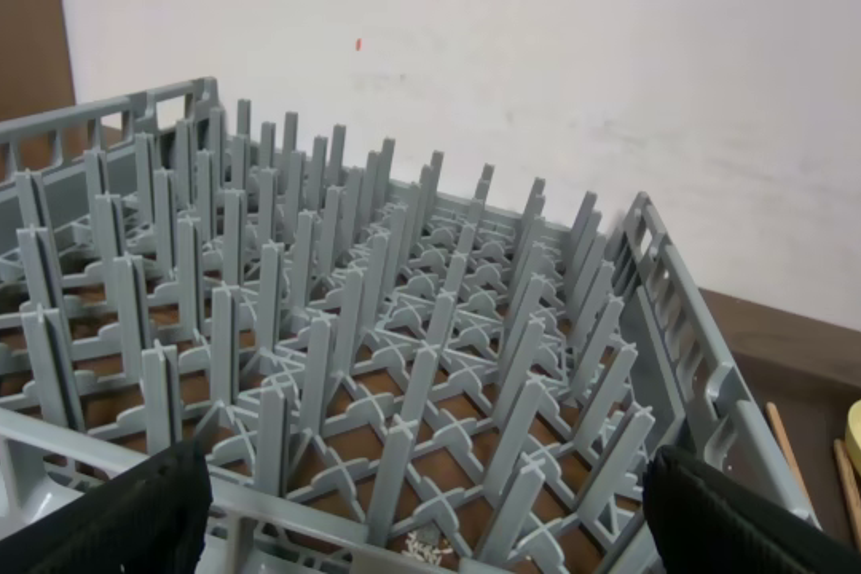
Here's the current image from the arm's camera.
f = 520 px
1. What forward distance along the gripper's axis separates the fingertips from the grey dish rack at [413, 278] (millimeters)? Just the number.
332
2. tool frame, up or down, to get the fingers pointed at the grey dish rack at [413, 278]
down
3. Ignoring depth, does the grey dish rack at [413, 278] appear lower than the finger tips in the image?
no
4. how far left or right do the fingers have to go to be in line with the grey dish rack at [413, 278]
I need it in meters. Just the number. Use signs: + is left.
0.014
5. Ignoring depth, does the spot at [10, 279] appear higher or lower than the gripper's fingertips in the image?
higher
